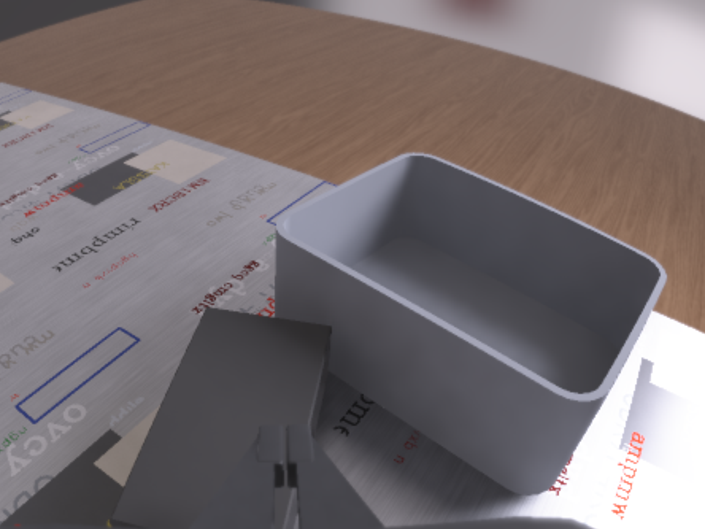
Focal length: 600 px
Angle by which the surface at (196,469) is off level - 0°
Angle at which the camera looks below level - 36°
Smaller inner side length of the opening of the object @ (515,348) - 11.3 cm
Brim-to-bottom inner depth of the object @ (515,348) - 5.4 cm
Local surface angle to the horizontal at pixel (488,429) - 90°
